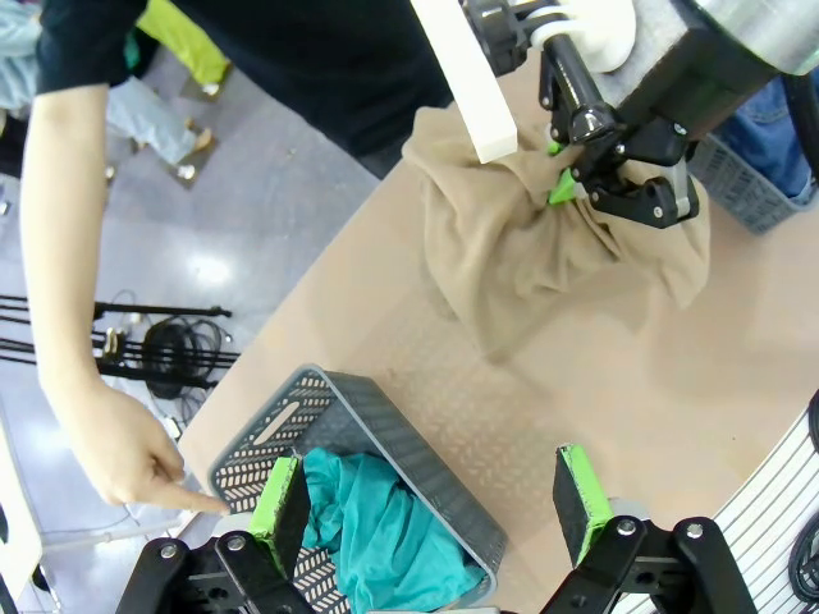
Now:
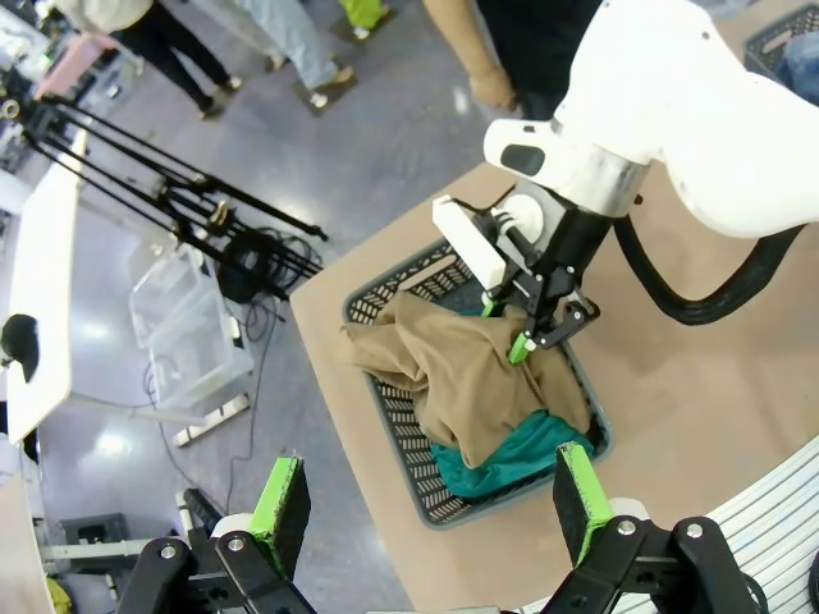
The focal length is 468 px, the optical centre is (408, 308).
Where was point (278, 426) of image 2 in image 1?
hidden
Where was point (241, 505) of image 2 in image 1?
hidden
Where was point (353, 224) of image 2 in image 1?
[252, 293]
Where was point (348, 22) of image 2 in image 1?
[195, 81]
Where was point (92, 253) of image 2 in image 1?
[29, 379]
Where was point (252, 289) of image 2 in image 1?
[177, 384]
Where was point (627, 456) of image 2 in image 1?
[536, 547]
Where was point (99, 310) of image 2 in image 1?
[52, 434]
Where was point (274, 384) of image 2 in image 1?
hidden
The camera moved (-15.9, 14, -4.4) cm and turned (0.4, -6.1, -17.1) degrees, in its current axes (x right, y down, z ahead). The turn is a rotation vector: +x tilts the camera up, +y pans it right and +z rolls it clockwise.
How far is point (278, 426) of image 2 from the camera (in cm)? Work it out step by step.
Match in image 1: hidden, so can't triangulate
Depth ≈ 172.4 cm
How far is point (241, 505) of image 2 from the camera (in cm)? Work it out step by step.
Match in image 1: hidden, so can't triangulate
Depth ≈ 170.1 cm
